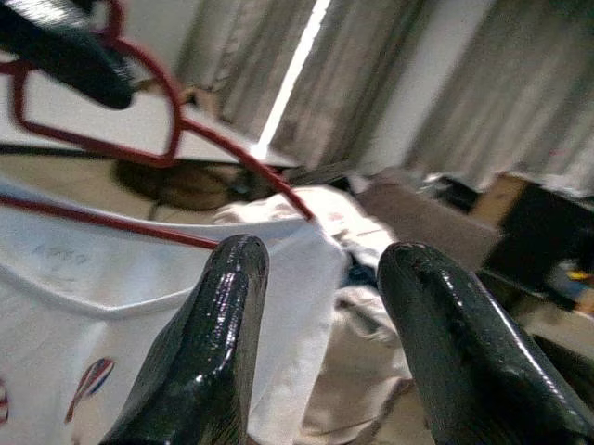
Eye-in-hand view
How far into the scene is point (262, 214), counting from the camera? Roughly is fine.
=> 74 cm
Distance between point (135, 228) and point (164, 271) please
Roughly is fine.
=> 4 cm
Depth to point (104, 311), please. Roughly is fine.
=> 25 cm
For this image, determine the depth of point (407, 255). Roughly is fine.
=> 9 cm
